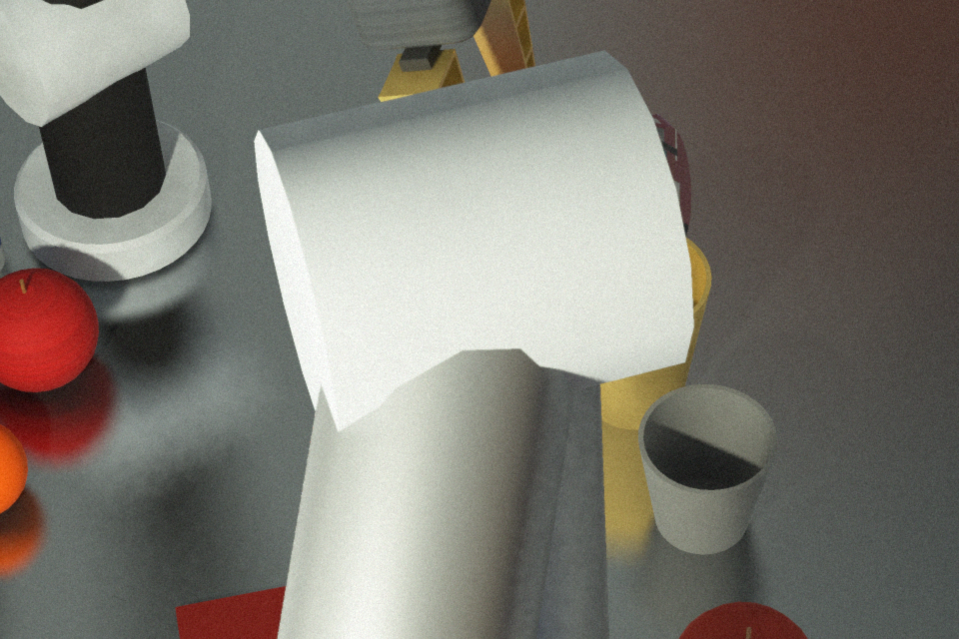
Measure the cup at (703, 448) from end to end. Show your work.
Physical span ≈ 9.6 cm
Opposite edges: (668, 540), (728, 388)
Span in pixels = √((728 − 668)² + (540 − 388)²) = 163 px
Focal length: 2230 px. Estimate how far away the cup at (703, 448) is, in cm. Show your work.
Distance = focal length × physical span / span in pixels = 2230 × 9.6 / 163 = 131.3 cm
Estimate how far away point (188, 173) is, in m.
1.47
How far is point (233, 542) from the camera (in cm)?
131.5
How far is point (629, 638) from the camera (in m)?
1.26
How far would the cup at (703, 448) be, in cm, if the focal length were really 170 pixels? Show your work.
Distance = focal length × physical span / span in pixels = 170 × 9.6 / 163 = 10.0 cm
